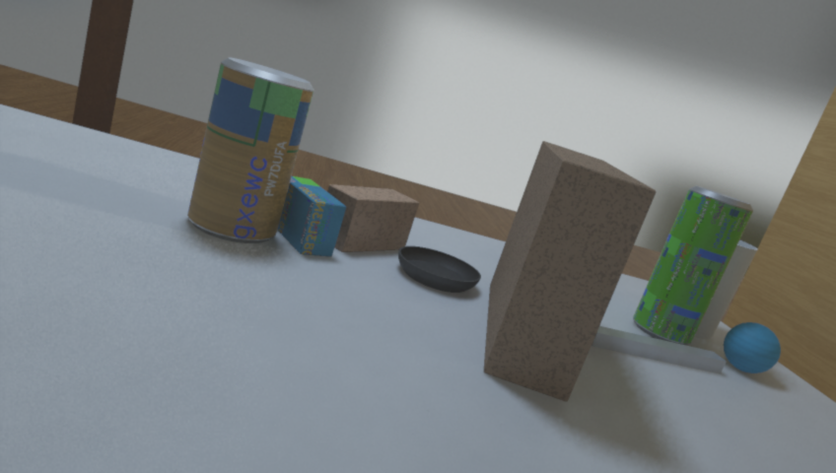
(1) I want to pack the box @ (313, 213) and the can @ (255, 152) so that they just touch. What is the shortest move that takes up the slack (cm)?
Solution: 0.6
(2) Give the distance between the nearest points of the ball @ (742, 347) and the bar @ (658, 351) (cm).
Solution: 1.8
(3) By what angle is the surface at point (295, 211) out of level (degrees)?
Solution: 90
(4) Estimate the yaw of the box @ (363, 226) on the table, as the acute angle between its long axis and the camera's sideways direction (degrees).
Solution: 50
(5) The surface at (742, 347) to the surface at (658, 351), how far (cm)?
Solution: 8.6
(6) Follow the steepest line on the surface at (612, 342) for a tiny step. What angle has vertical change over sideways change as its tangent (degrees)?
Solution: 89
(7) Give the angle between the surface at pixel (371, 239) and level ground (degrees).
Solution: 90
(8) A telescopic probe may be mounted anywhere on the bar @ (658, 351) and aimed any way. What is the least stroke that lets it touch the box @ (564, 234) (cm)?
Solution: 2.6
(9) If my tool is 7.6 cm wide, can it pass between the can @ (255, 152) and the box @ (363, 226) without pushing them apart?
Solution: no
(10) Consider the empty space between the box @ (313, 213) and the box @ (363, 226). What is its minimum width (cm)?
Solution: 0.5
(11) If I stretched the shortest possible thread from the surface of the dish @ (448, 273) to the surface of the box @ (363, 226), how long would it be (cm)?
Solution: 2.1
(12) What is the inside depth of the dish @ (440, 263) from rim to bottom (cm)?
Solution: 1.0
